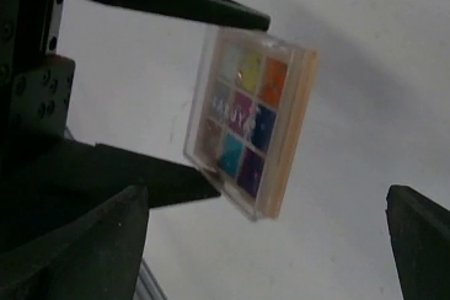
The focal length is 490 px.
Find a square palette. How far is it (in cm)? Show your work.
Pixel: (256, 76)
Edge pixels: (225, 195), (265, 35)
Size in the image = √((265 - 225)² + (195 - 35)²) = 165 px
Actual size ≈ 7.1 cm
Distance = focal length × actual size / size in the image = 490 × 7.1 / 165 = 21.1 cm
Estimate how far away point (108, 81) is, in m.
0.482
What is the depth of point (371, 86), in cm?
28.1
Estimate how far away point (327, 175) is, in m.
0.302
